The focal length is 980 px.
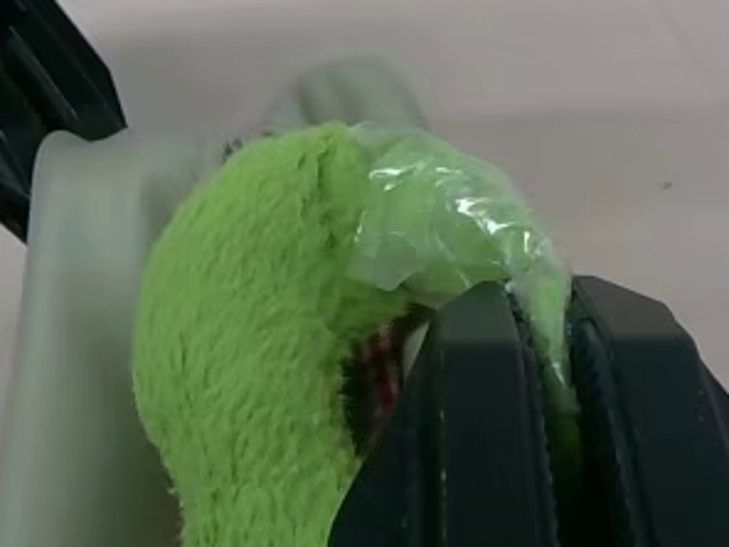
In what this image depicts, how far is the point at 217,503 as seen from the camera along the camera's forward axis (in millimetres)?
95

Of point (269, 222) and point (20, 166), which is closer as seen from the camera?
point (269, 222)

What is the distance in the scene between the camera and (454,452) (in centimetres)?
6.8

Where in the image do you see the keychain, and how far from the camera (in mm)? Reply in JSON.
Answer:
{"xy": [259, 363], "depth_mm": 101}

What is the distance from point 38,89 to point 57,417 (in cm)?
9.1

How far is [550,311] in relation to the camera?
0.089 metres

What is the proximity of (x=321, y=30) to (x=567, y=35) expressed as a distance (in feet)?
0.334

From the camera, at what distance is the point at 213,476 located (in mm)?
97

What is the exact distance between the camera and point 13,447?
12.0 cm

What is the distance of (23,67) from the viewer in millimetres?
192

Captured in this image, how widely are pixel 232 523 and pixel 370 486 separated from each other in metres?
0.027

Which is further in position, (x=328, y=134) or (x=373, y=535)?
(x=328, y=134)

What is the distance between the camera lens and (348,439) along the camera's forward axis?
9.7 centimetres

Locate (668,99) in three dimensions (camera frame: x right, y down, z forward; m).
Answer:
(0.117, -0.067, 0.364)

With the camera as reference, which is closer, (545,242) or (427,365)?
(427,365)

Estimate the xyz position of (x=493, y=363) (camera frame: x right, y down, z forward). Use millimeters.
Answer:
(10, 7, 76)

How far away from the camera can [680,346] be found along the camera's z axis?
7.4cm

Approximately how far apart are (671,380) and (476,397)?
1.4cm
